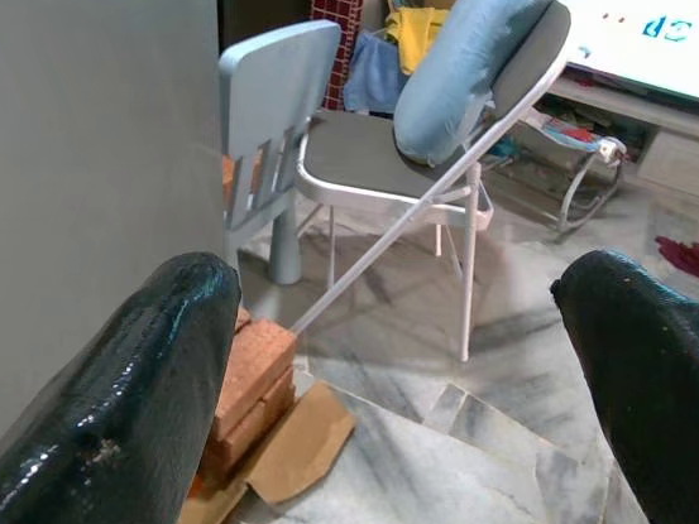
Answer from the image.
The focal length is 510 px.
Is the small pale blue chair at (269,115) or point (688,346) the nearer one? point (688,346)
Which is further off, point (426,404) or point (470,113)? point (426,404)
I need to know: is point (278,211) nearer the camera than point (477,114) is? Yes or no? no
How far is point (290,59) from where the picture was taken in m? 0.859
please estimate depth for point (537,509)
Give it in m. 0.913
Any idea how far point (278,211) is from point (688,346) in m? 1.064
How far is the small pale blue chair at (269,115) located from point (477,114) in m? 0.373
